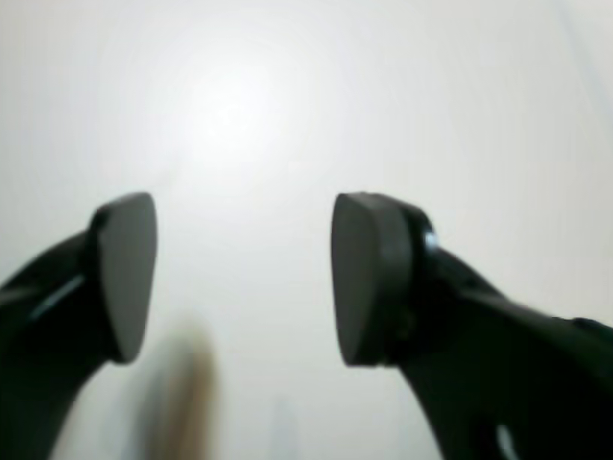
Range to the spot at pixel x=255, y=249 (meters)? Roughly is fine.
The depth is 0.20 meters.
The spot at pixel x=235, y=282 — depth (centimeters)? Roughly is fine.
I'd estimate 19 centimeters.
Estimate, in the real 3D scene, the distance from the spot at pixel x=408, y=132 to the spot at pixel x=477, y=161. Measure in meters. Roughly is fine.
About 0.05 meters apart.
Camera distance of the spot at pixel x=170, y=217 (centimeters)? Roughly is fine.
Close to 18 centimeters.
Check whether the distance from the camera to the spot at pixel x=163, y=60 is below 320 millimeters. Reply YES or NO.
YES.
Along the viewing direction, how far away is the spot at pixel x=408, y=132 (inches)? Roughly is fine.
Approximately 10 inches.
